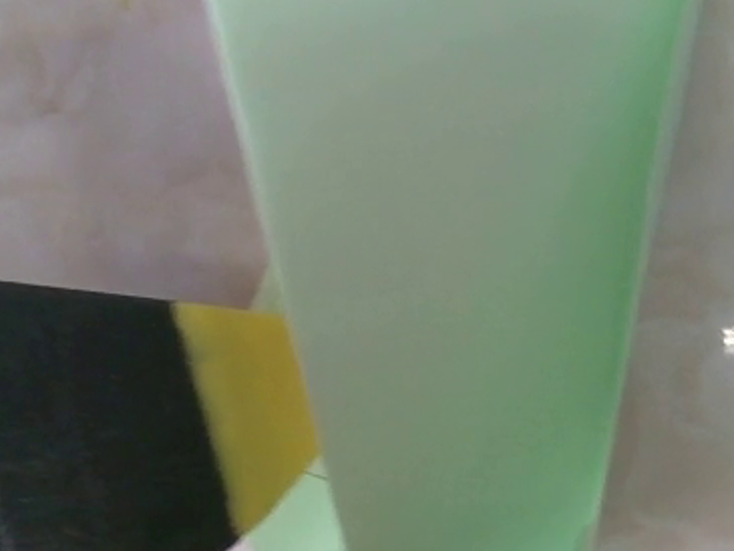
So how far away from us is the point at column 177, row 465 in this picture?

9.9 centimeters

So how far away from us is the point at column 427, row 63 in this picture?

14.1 centimeters

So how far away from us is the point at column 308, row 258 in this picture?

15.2 centimeters

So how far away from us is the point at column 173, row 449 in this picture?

9.9 centimeters

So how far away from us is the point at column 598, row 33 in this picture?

12.7 centimeters

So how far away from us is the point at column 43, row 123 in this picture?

19.5 centimeters

